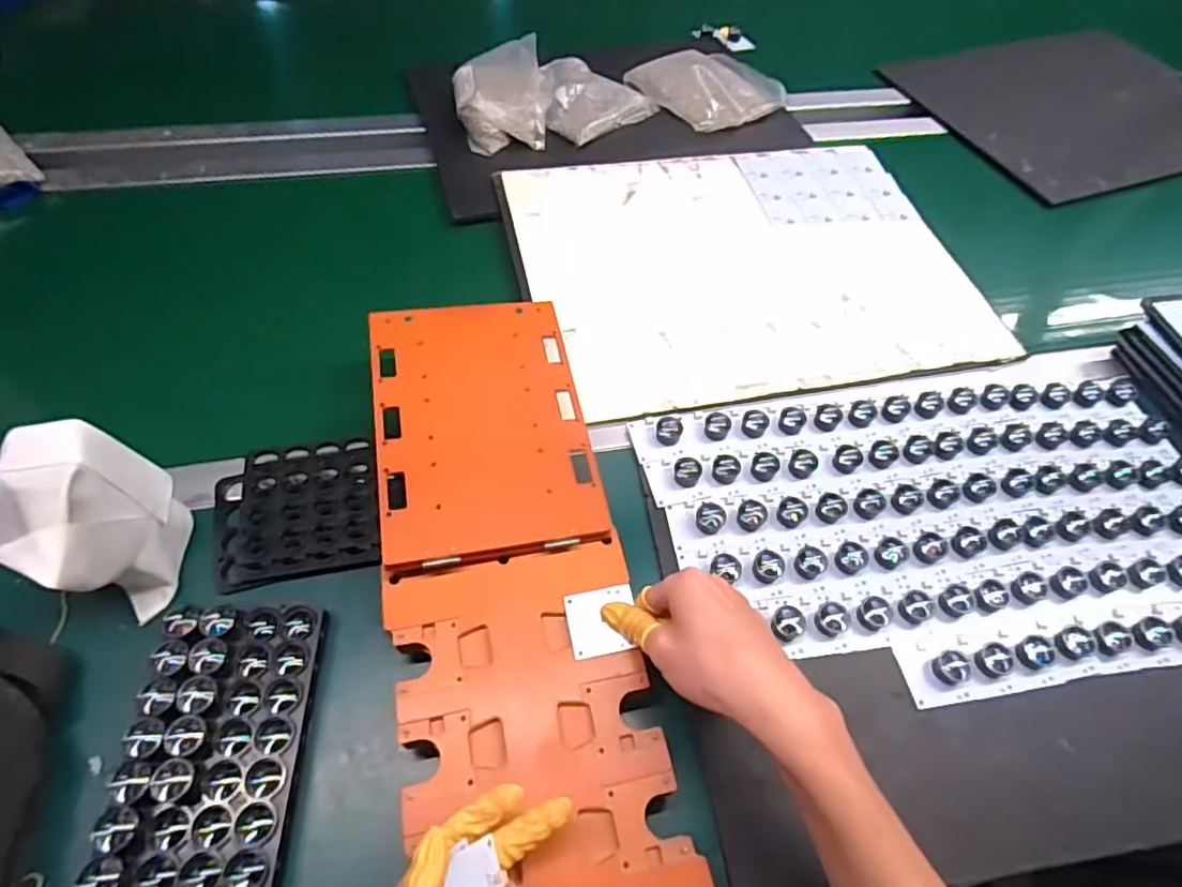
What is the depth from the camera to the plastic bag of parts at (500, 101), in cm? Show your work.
Edge pixels: (532, 32), (532, 148)
Real span across the view ≈ 14.8 cm
Span in pixels = 148 - 32 = 116 px
Focal length ≈ 630 px
Depth = focal length × real span / span in pixels = 630 × 14.8 / 116 = 80.4 cm
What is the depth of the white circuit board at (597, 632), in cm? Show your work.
Edge pixels: (564, 614), (633, 599)
Real span across the view ≈ 4.8 cm
Span in pixels = √((633 - 564)² + (614 - 599)²) = 71 px
Depth = focal length × real span / span in pixels = 630 × 4.8 / 71 = 42.6 cm
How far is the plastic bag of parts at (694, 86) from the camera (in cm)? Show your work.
Edge pixels: (623, 77), (785, 103)
Real span across the view ≈ 22.6 cm
Span in pixels = √((785 - 623)² + (103 - 77)²) = 164 px
Depth = focal length × real span / span in pixels = 630 × 22.6 / 164 = 86.8 cm
